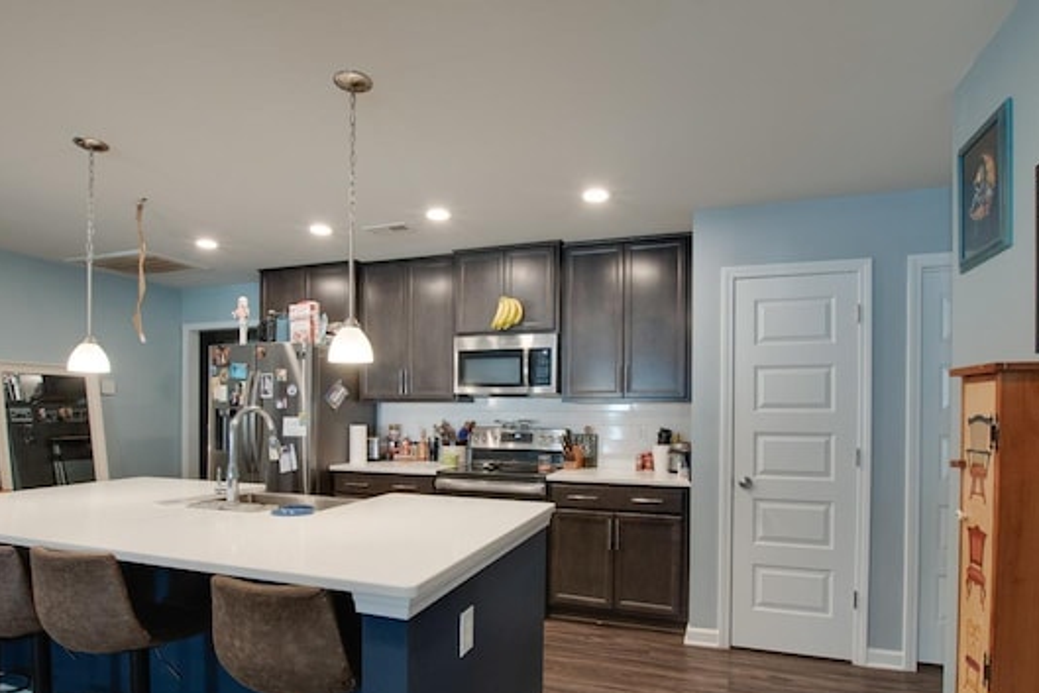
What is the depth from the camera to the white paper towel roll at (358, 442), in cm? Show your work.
Opposite edges: (358, 424), (358, 464)
Actual size parallel to the image plane ≈ 31.1 cm
Size in pixels = 464 - 424 = 40 px
Focal length ≈ 590 px
Distance = focal length * actual size / size in pixels = 590 * 31.1 / 40 = 458.7 cm
